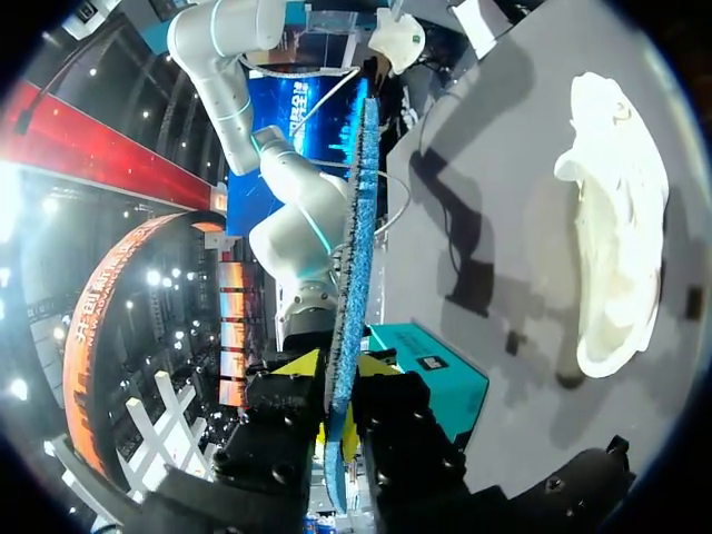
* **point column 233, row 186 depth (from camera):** 202.8 cm
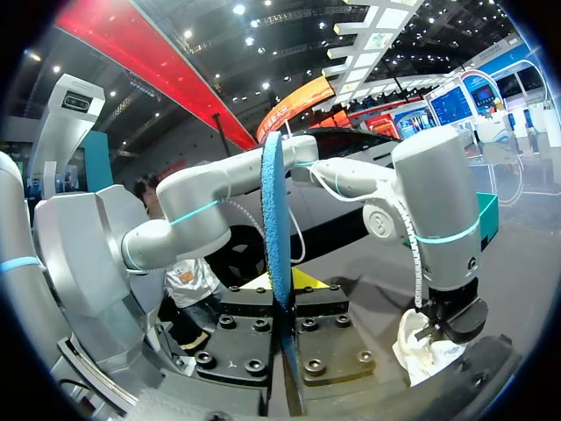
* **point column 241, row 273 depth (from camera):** 283.0 cm
